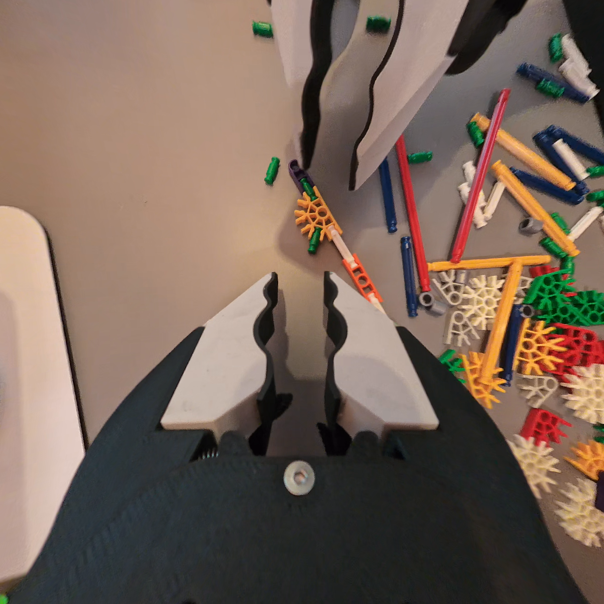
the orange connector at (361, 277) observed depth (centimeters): 17.3
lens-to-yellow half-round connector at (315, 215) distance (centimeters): 17.5
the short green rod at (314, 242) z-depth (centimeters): 17.1
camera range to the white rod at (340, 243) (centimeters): 17.1
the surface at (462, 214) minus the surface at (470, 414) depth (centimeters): 11.8
